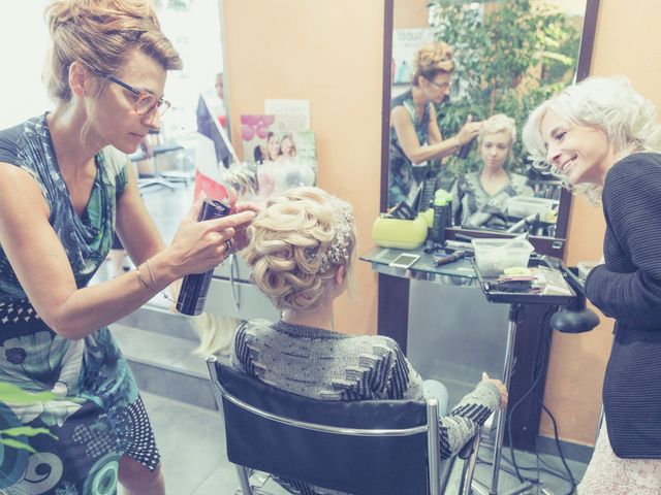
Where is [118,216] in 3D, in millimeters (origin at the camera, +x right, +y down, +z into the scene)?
(-561, -83, 1250)

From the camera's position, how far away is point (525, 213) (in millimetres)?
1705

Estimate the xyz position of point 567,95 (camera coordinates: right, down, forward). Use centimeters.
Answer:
(59, -38, 118)

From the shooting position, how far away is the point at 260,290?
100cm

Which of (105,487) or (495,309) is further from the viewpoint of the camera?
(495,309)

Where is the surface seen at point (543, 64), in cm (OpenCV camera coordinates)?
(70, -60, 155)

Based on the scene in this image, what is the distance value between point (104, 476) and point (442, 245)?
4.07 feet

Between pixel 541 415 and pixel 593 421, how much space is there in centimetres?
19

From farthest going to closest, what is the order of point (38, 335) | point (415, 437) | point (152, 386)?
point (152, 386) > point (38, 335) > point (415, 437)

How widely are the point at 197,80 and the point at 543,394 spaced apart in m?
2.08

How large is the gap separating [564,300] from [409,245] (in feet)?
2.03

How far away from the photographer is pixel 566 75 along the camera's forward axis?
153 cm

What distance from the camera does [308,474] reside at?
0.93 m

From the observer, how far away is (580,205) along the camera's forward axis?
5.34ft

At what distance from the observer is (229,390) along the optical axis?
0.97m

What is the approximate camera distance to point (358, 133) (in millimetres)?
1914

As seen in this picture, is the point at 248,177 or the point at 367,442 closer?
the point at 367,442

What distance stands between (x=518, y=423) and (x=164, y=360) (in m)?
1.71

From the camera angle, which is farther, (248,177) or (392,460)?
(248,177)

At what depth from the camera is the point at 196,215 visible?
1.00 meters

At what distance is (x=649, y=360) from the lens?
946 millimetres

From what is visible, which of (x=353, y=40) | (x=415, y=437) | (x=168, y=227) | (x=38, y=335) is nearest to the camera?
(x=415, y=437)

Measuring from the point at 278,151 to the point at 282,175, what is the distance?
152 millimetres
